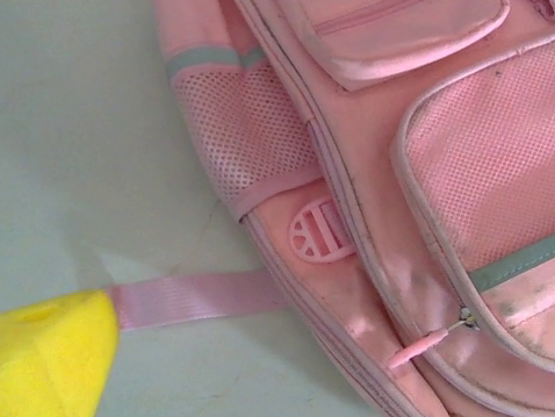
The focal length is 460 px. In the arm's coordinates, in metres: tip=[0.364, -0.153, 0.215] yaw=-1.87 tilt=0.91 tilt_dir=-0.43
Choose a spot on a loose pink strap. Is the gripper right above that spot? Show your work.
Loose pink strap: pixel (187, 299)
Going straight down, the gripper lands at: (292, 337)
Gap right in the image ≈ -0.062 m
Gap up in the image ≈ 0.021 m
Image right, in the arm's axes = (cos(yaw), sin(yaw)) = (cos(-1.87), sin(-1.87)) = (-0.295, -0.956)
Image up, in the arm's axes = (-sin(yaw), cos(yaw)) = (0.956, -0.295)
Move = gap right × image right + gap up × image up = -0.062 × (-0.295, -0.956) + 0.021 × (0.956, -0.295) = (0.038, 0.053) m
Target = tip + move = (0.364, -0.153) + (0.038, 0.053) = (0.402, -0.100) m
Length of the move = √(0.038² + 0.053²) = 0.065 m
Lined up (within 0.02 m)? 0.065 ≥ 0.02, so no
